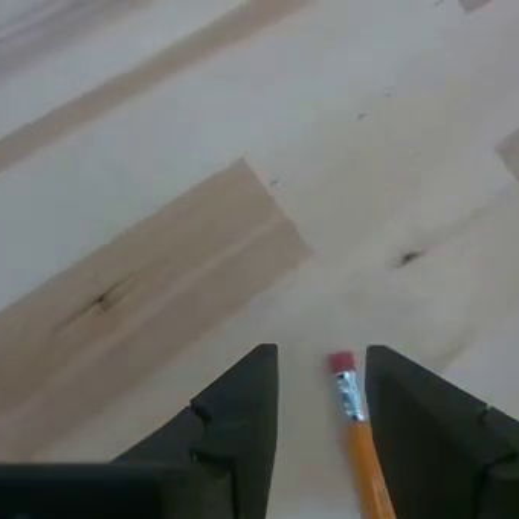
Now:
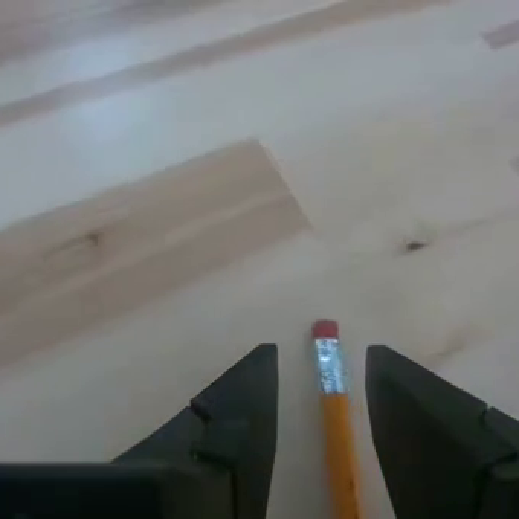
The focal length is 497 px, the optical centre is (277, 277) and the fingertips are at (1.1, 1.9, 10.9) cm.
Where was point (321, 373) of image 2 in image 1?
[343, 403]
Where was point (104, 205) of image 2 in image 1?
[103, 264]
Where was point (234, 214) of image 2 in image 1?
[235, 251]
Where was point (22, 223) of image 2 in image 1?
[23, 298]
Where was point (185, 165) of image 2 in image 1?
[176, 203]
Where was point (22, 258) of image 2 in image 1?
[34, 336]
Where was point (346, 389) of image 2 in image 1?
[365, 416]
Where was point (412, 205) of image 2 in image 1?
[403, 213]
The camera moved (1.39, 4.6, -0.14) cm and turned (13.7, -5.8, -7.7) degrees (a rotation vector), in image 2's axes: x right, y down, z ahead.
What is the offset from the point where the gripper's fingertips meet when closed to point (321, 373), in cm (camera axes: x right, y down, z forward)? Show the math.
In image 1: (343, 403)
Lens distortion: small
Without the rotation = (343, 403) rotated by (-13.7, 5.8, 7.7) degrees = (376, 557)
Parallax in y = 557 - 373 = 184 px
Pixels from centre = 557 - 277 = 280 px
Depth = (focal length * move down - pixels from centre * move ahead) / parallax = (497 * 4.6 - 280 * (-0.14)) / 184 = (2286.2 - (-39.2)) / 184 = 2325.4 / 184 = 12.6 cm
Right of the camera = (x - centre x) * depth / focal length = (321 - 277) * 12.6 / 497 = 1.1 cm
Down from the camera = (y - centre y) * depth / focal length = (373 - 277) * 12.6 / 497 = 2.4 cm
From the fingertips = (right, down, depth) - fingertips = (1.1, 2.4, 12.6) - (1.1, 1.9, 10.9) = (0.0, 0.5, 1.7) cm
Between the fingers? maybe
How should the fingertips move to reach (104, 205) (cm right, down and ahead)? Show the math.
In image 1: (103, 264)
Lens distortion: small
Without the rotation = (103, 264) rotated by (-13.7, 5.8, 7.7) degrees = (151, 363)
Parallax in y = 363 - 205 = 158 px
Pixels from centre = 363 - 277 = 86 px
Depth = (focal length * move down - pixels from centre * move ahead) / parallax = (497 * 4.6 - 86 * (-0.14)) / 158 = (2286.2 - (-12.04)) / 158 = 2298.24 / 158 = 14.5 cm
Right of the camera = (x - centre x) * depth / focal length = (104 - 277) * 14.5 / 497 = -5.0 cm
Down from the camera = (y - centre y) * depth / focal length = (205 - 277) * 14.5 / 497 = -2.1 cm
From the fingertips = (right, down, depth) - fingertips = (-5.0, -2.1, 14.5) - (1.1, 1.9, 10.9) = (-6.1, -4.0, 3.6) cm
Between the fingers? no
